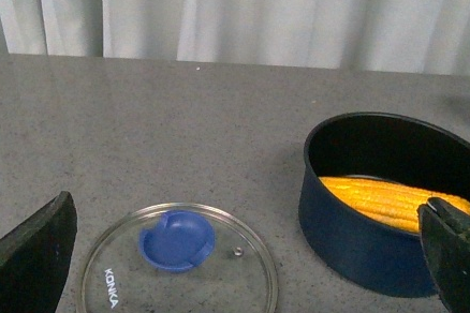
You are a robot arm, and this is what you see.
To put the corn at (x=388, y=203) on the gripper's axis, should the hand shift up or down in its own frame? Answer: down
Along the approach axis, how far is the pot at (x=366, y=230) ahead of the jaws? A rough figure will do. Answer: 159 mm
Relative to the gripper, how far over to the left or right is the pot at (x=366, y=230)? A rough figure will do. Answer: right: 114 mm
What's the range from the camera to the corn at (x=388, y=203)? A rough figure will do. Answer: 371 mm
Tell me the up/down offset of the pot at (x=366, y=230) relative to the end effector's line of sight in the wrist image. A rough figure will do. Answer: down: 163 mm
